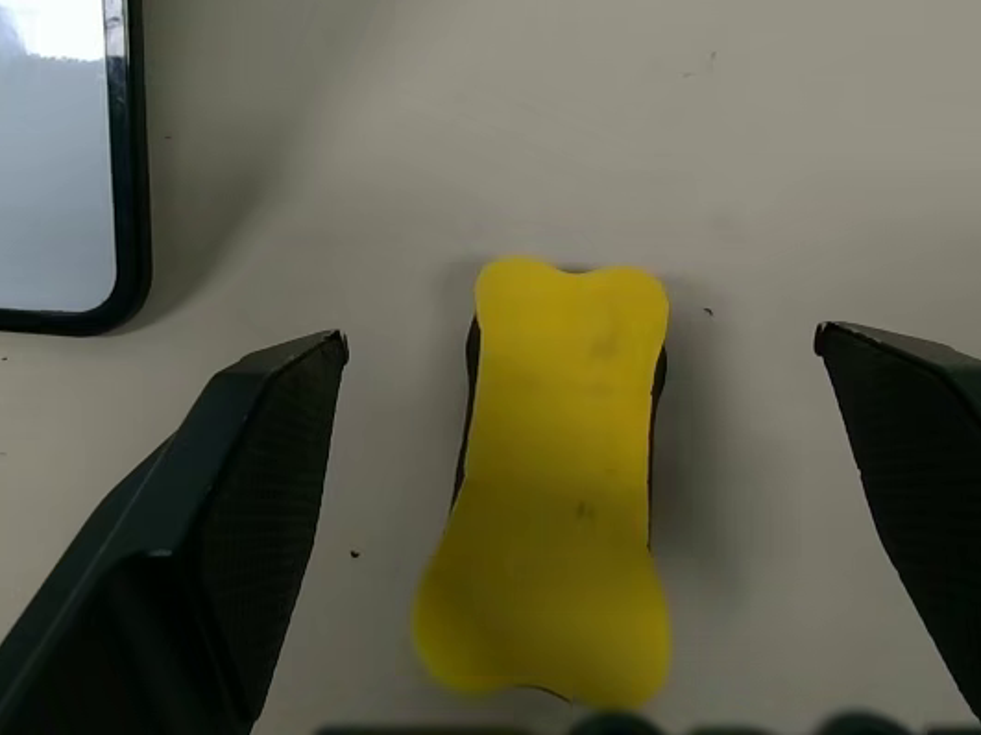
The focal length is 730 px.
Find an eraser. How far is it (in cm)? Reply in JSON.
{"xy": [564, 468], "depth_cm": 11.6}
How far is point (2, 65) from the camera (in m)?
0.130
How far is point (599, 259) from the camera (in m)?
0.149
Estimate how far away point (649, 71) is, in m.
0.167
